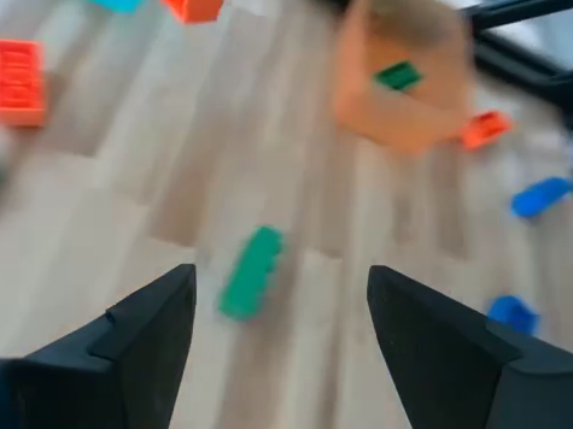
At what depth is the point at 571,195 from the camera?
20.67 inches

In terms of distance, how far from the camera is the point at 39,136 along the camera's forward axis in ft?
0.920

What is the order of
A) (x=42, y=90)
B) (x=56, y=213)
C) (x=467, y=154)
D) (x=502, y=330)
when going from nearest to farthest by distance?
1. (x=502, y=330)
2. (x=56, y=213)
3. (x=42, y=90)
4. (x=467, y=154)

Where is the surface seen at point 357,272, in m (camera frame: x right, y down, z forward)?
(0.061, 0.051, 0.345)

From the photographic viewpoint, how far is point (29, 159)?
0.888ft

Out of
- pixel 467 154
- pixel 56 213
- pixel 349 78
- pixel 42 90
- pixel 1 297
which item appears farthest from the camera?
pixel 467 154

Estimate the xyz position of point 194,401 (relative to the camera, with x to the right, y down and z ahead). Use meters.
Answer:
(-0.061, 0.124, 0.252)

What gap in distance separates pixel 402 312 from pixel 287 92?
0.349 m

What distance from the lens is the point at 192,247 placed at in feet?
0.967

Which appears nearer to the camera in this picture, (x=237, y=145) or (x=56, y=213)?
(x=56, y=213)

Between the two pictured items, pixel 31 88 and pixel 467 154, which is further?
pixel 467 154

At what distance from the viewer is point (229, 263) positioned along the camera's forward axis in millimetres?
302

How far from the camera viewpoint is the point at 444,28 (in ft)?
1.638

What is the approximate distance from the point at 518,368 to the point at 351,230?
0.991ft

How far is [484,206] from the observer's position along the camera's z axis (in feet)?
1.470

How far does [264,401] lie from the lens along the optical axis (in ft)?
0.888

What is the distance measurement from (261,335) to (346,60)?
28.9 centimetres

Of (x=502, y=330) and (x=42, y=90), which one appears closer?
(x=502, y=330)

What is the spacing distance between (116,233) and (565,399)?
0.275m

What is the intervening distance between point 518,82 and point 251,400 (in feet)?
1.886

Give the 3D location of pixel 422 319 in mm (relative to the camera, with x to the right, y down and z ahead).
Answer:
(27, 21, 82)

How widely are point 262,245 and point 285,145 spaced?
0.128m

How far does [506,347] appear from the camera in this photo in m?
0.066
